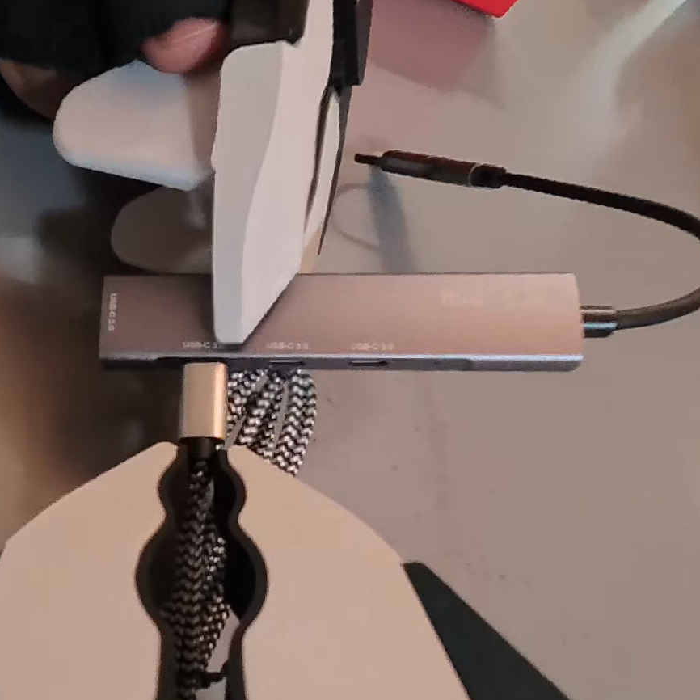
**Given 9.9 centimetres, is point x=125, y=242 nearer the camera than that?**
no

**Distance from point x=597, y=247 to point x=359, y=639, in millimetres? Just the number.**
318

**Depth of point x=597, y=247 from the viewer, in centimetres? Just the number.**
36.7

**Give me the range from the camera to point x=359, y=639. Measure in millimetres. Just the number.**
80

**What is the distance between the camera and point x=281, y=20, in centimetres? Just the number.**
14.3

